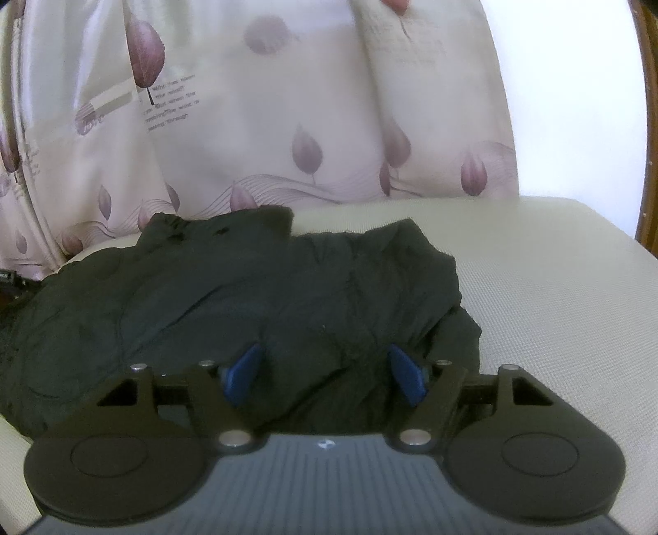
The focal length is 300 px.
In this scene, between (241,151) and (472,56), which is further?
(241,151)

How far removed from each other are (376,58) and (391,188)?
229 mm

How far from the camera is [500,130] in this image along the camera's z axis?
417 mm

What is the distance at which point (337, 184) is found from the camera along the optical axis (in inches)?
20.79

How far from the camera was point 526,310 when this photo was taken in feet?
0.85

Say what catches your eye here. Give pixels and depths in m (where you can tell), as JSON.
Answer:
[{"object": "dark garment", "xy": [247, 305]}, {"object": "cream cushion", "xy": [555, 288], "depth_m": 0.273}]

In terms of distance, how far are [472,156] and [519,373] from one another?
0.48 meters

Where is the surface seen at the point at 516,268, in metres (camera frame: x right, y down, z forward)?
(0.236, -0.005, 0.317)

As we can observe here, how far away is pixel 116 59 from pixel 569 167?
37.71 inches

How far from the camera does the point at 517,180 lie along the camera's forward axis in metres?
0.46

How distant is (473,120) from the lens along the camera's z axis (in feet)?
1.36

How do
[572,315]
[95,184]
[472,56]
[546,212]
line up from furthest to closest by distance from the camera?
[95,184]
[546,212]
[472,56]
[572,315]

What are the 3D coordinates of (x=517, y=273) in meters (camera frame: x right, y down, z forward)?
(0.231, 0.001, 0.311)

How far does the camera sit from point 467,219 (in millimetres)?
436

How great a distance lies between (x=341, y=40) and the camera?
390 mm

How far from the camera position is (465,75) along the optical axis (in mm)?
376

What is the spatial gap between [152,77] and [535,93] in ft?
2.25

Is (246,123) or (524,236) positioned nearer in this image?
(524,236)
